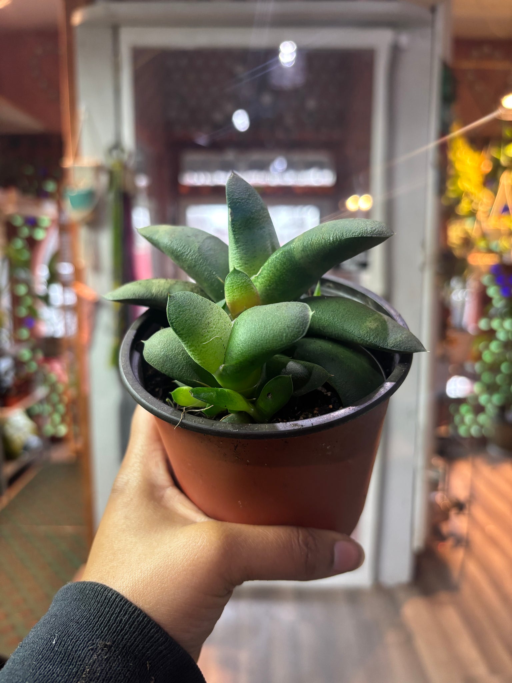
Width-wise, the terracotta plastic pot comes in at 100 mm.
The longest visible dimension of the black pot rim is 103 mm.
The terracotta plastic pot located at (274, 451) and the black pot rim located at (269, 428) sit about 14 mm from each other.
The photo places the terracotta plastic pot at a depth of 189 mm.
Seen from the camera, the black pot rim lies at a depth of 180 mm.
